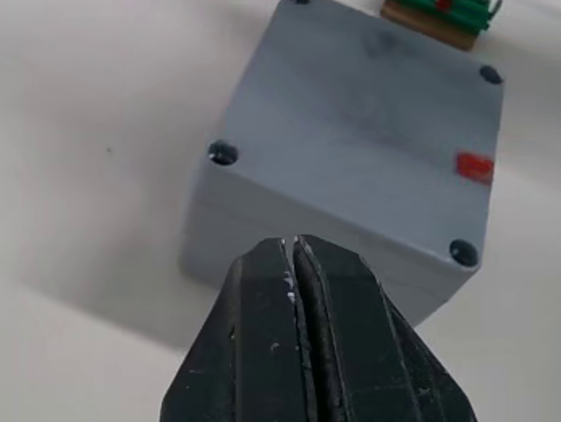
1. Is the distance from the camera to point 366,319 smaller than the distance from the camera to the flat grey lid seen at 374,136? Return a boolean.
true
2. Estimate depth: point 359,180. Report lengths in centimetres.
15.3 cm
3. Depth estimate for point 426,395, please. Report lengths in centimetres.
6.5 cm
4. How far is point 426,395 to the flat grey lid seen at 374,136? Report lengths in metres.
0.105 m
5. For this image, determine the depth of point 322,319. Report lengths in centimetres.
7.1 cm
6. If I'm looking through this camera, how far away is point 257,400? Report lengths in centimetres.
6.2 cm
